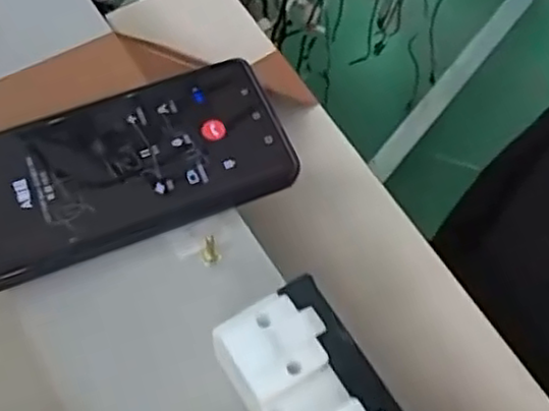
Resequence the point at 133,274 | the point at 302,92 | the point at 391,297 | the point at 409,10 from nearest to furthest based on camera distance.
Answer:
the point at 133,274, the point at 391,297, the point at 302,92, the point at 409,10

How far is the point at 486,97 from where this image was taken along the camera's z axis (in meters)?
1.533

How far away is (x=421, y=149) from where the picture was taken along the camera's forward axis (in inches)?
58.41

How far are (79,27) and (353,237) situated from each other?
0.653 feet

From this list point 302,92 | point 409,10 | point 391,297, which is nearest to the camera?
point 391,297

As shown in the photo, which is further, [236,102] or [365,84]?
[365,84]

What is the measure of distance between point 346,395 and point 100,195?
14.5 centimetres

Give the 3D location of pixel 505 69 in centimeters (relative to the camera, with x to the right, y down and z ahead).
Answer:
(49.9, -29.3, 154.7)

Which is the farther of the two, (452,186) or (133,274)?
(452,186)

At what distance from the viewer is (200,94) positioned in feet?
1.159

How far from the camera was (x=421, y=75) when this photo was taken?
155.5 cm

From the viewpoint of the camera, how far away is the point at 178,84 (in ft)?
1.167

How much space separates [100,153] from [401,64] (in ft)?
4.090

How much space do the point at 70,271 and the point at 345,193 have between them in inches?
6.77

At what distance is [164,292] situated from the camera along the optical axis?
327mm

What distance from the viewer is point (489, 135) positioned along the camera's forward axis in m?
1.539

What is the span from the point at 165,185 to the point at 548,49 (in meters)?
1.464

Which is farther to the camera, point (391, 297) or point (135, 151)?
point (391, 297)

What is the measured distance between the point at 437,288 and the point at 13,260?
0.751 ft

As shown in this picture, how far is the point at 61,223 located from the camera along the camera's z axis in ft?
1.039

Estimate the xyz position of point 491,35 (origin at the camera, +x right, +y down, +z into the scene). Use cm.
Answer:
(46.5, -36.6, 153.8)

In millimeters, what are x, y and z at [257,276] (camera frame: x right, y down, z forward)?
(-8, 33, 331)

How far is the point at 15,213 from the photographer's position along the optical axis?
0.319 meters
